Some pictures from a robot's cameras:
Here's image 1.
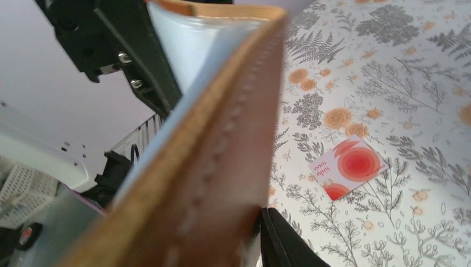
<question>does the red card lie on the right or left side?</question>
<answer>Right</answer>
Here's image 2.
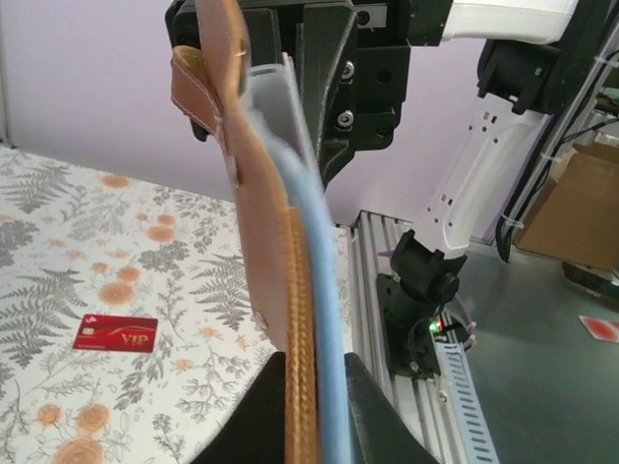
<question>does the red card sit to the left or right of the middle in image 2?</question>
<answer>Left</answer>
